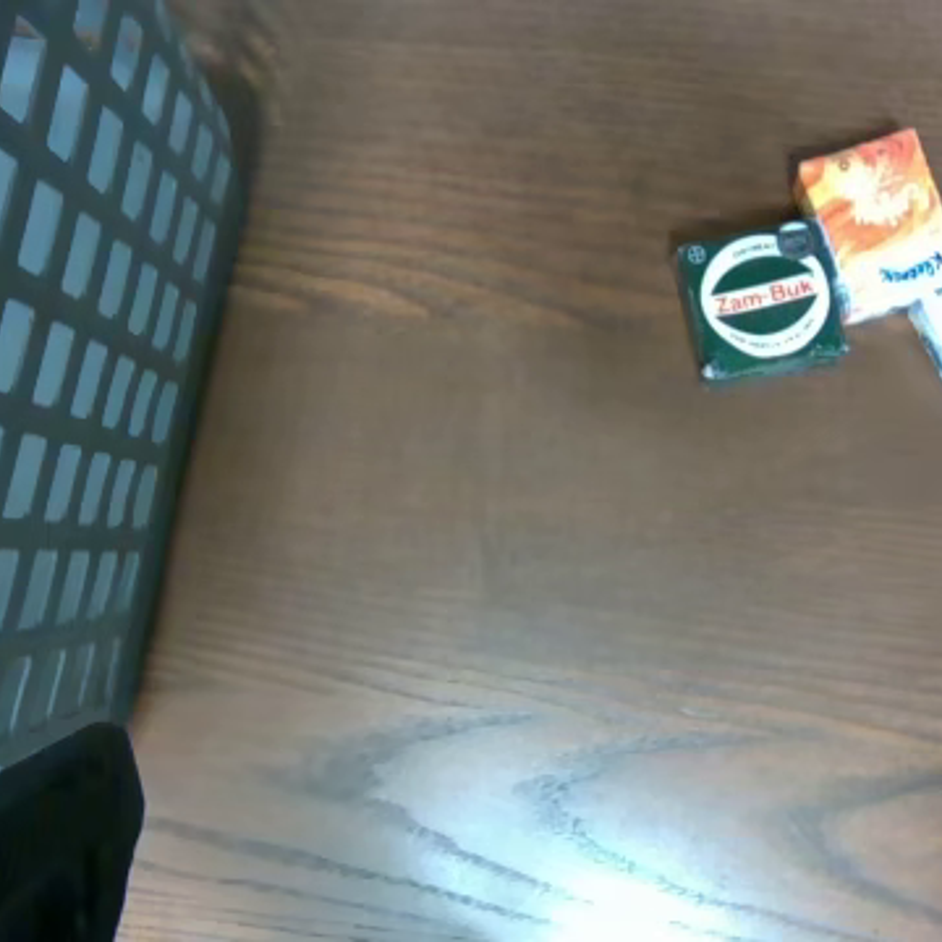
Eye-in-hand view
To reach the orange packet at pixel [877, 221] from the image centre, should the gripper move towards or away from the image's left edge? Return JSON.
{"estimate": "away from"}

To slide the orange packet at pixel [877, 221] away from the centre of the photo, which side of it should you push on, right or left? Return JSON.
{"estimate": "left"}

